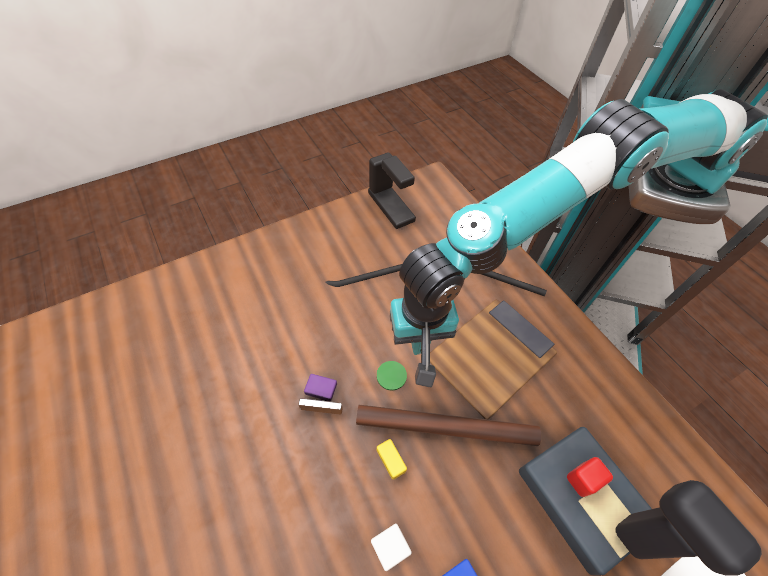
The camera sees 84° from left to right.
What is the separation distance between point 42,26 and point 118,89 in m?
0.336

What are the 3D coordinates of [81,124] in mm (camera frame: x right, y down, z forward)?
(-1425, -770, 2004)

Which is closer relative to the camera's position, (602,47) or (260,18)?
(602,47)

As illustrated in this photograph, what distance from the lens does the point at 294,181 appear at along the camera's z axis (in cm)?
226.5

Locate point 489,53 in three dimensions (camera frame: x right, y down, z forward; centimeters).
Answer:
(73.2, -162.6, 295.0)

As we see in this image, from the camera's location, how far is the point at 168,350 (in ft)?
2.834

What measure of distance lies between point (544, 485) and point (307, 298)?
1.905ft

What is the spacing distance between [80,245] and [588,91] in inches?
85.54

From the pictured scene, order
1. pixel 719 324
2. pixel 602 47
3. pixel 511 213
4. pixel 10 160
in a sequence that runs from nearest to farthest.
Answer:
pixel 511 213
pixel 602 47
pixel 719 324
pixel 10 160

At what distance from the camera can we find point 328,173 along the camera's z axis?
2.307 m

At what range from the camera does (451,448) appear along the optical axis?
2.534ft

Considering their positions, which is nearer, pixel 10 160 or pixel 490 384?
pixel 490 384

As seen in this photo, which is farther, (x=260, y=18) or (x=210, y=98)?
(x=210, y=98)

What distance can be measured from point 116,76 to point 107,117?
0.210 m

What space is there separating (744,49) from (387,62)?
2134 millimetres

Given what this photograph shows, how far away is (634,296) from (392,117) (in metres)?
1.769

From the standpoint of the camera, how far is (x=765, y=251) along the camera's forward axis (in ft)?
6.831

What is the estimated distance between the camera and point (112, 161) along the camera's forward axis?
7.226 feet

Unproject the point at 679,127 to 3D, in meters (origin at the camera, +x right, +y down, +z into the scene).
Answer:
(0.406, -0.220, 0.584)

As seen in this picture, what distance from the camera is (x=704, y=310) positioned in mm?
1881

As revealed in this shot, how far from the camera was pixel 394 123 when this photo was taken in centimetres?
256.7

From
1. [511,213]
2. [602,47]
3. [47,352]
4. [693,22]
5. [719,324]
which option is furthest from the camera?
[719,324]

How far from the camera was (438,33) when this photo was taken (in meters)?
2.622
